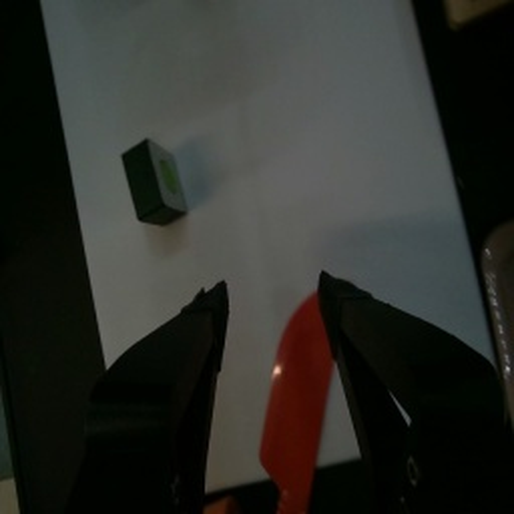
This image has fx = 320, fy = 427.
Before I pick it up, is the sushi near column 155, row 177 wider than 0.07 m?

no

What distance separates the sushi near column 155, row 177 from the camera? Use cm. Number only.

21.6

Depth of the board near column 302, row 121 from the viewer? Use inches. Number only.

8.8

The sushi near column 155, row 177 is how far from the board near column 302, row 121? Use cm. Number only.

10.7

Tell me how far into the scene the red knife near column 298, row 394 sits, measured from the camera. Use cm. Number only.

22.0

